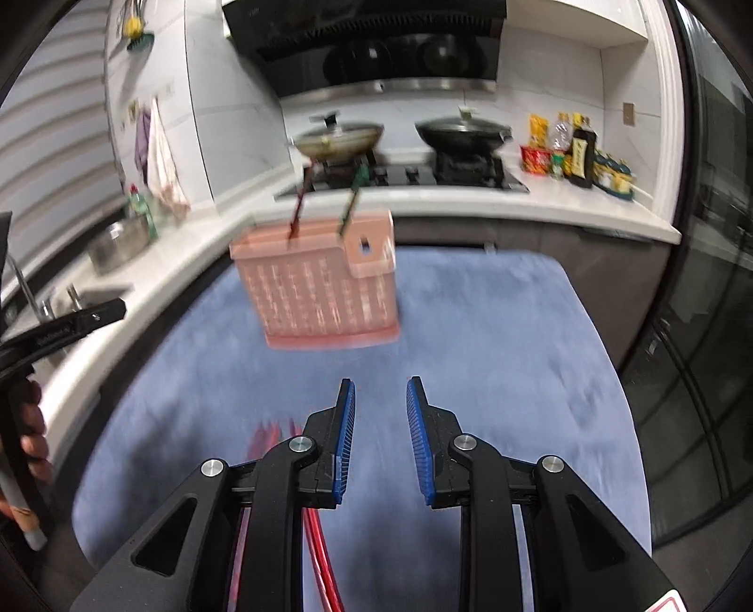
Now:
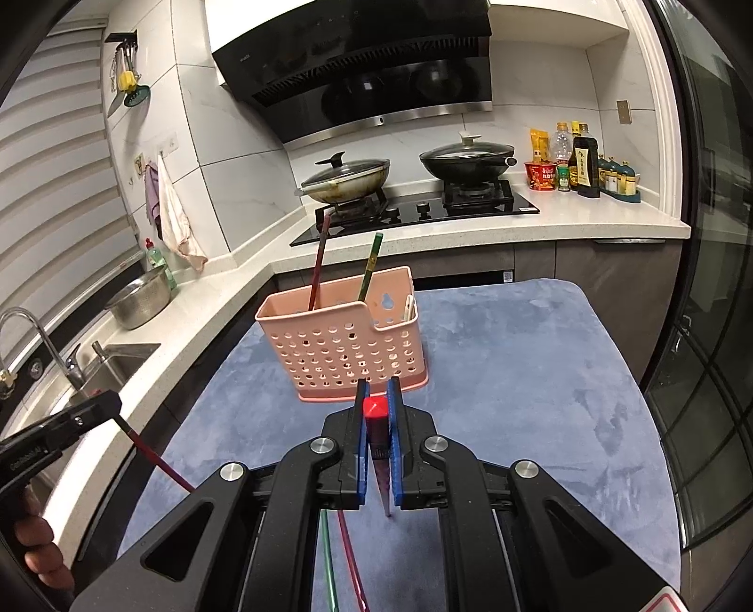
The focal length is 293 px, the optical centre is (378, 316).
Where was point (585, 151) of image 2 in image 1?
[583, 143]
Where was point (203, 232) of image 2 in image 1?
[188, 178]
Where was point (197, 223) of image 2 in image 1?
[183, 170]
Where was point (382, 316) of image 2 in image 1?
[359, 263]
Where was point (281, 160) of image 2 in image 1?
[275, 116]
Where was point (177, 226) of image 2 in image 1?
[163, 171]
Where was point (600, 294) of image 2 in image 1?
[582, 280]
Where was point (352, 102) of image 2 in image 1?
[355, 68]
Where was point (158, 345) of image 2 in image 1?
[132, 290]
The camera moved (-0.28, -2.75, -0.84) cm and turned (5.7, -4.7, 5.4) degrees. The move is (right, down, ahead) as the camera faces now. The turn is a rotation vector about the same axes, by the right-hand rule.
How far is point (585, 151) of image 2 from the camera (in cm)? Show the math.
Same point in image 1: (583, 143)
Lens distortion: too large to triangulate
Depth: about 67.4 cm
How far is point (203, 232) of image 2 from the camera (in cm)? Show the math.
Same point in image 1: (188, 178)
Lens distortion: too large to triangulate
Depth: about 79.4 cm
